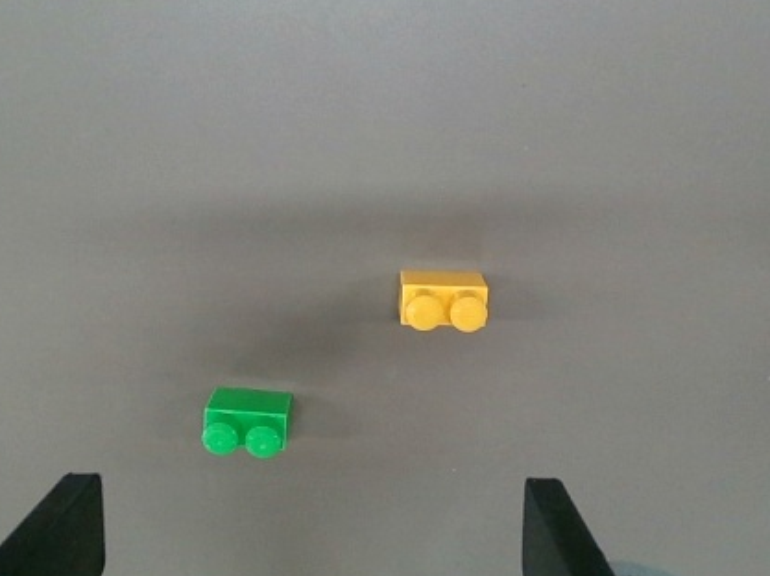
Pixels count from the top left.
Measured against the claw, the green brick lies left.
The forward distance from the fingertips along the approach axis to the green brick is 36.9 cm.
